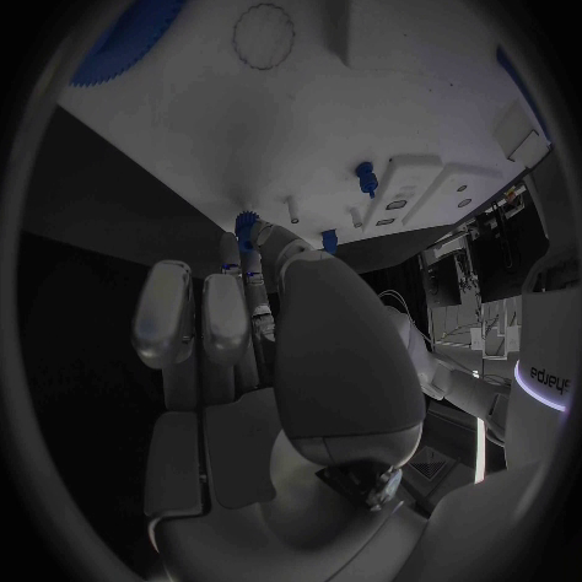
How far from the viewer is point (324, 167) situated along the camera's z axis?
105 mm

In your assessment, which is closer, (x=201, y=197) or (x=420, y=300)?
(x=201, y=197)

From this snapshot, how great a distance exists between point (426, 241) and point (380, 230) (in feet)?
0.77

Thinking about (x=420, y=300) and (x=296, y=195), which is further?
(x=420, y=300)

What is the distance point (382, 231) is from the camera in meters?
0.23

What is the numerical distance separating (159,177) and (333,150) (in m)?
0.11

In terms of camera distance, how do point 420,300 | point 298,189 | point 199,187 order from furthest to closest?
point 420,300, point 298,189, point 199,187

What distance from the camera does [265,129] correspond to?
71 mm

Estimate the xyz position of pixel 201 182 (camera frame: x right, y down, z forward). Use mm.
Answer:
(-60, -59, 93)

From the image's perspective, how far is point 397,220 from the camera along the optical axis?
19.1 centimetres

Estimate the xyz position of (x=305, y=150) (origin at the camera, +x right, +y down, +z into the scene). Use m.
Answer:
(0.009, -0.071, 0.089)

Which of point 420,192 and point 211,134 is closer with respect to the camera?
point 211,134

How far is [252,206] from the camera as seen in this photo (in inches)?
5.27

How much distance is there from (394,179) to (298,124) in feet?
0.30

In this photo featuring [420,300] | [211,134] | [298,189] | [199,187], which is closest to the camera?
[211,134]

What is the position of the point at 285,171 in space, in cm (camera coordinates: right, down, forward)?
(-0.4, -6.7, 10.4)

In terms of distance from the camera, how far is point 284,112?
64 millimetres

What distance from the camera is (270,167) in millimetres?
97

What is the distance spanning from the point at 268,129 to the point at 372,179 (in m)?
0.08

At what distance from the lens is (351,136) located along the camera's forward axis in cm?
8.1

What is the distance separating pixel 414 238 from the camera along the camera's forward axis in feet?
0.98

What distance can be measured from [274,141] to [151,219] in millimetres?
121

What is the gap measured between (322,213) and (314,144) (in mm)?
82
